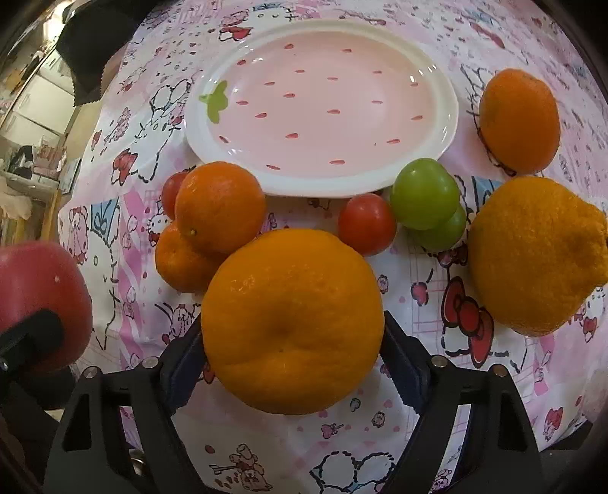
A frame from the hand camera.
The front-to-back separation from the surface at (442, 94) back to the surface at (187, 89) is 6 cm.
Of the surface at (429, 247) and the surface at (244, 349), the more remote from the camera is the surface at (429, 247).
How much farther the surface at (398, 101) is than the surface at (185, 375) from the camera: 7 cm.
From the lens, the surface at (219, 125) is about 15 cm away.
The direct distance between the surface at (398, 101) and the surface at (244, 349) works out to 19 cm.
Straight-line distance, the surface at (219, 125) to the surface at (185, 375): 16 cm.
